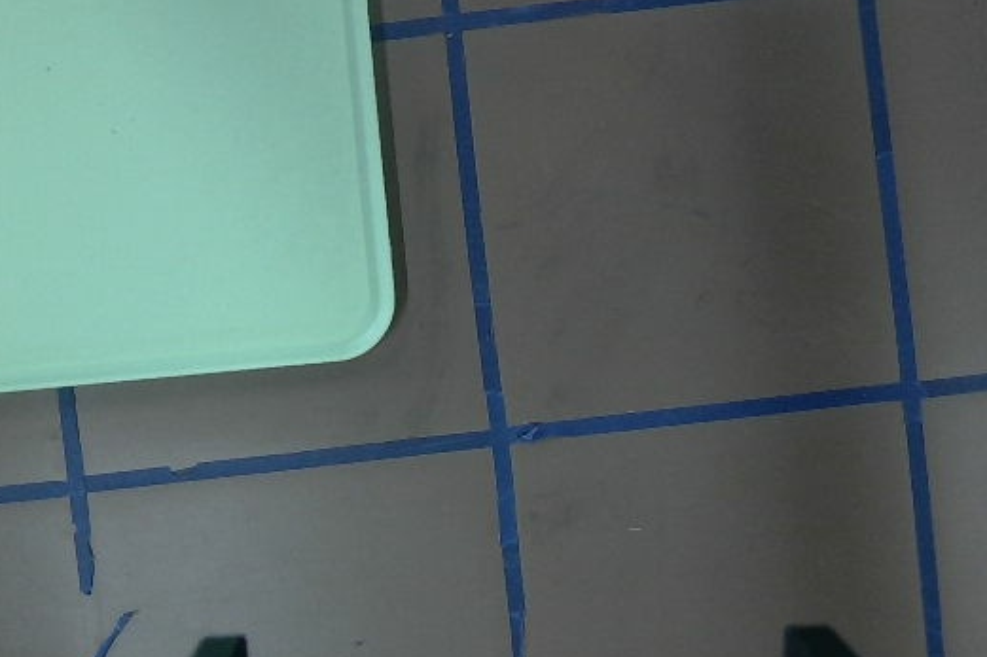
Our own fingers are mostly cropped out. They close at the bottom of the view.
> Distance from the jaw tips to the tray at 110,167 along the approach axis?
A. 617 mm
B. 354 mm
B. 354 mm
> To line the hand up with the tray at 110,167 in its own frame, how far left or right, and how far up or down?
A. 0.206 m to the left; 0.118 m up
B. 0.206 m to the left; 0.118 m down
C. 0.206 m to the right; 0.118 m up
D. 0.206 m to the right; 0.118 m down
A. 0.206 m to the left; 0.118 m up
